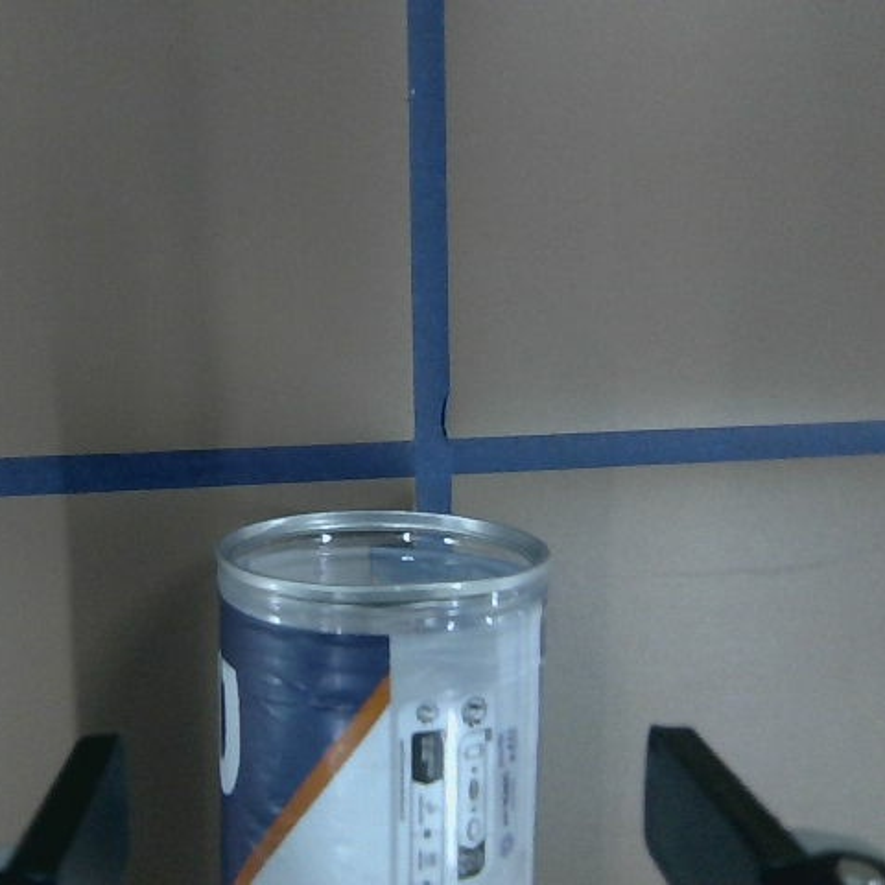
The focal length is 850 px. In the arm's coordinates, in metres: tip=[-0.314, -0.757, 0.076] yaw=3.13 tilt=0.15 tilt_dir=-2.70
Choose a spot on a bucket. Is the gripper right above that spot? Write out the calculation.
Bucket: at (382, 627)
Going straight down, the gripper lands at: (371, 739)
Error right in the image ≈ 0.003 m
Error up in the image ≈ 0.023 m
Image right, in the arm's axes = (cos(yaw), sin(yaw)) = (cos(3.13), sin(3.13)) = (-1.000, 0.012)
Image up, in the arm's axes = (-sin(yaw), cos(yaw)) = (-0.012, -1.000)
Move = error right × image right + error up × image up = 0.003 × (-1.000, 0.012) + 0.023 × (-0.012, -1.000) = (-0.003, -0.023) m
New position = tip + move = (-0.314, -0.757) + (-0.003, -0.023) = (-0.317, -0.780) m
Length of the move = √((-0.003)² + (-0.023)²) = 0.023 m
Lined up (within 0.02 m)? 0.023 ≥ 0.02, so no
